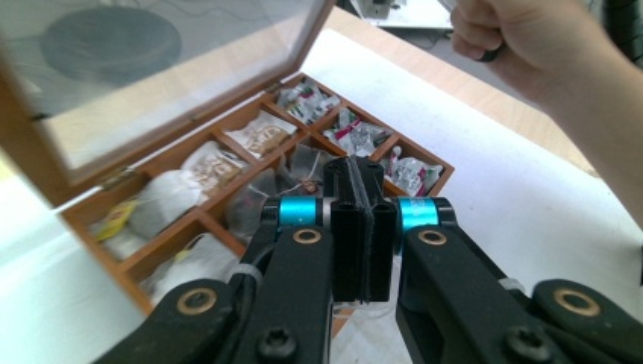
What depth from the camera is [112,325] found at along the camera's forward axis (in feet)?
0.758

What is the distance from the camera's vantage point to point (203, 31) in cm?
20.1

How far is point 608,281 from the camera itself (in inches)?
12.60

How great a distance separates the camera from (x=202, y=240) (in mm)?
226

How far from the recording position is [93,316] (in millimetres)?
232

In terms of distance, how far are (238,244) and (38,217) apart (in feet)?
0.602

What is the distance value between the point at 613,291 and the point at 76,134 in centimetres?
46.0

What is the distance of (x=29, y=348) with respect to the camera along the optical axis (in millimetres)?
216

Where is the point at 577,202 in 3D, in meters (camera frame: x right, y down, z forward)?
(0.301, 0.026, 0.382)

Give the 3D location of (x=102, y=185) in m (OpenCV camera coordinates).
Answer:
(-0.158, 0.004, 0.237)

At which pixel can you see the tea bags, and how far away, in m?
(261, 135), 0.303 m

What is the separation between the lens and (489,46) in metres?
0.241

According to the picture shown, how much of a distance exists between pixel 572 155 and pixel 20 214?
62.8 centimetres

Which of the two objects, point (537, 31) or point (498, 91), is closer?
point (537, 31)

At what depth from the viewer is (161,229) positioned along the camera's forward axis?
0.761 feet

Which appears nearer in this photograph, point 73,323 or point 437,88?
point 73,323

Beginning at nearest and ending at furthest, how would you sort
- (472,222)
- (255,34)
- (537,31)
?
(537,31) < (255,34) < (472,222)

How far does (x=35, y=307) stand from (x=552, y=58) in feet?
1.302
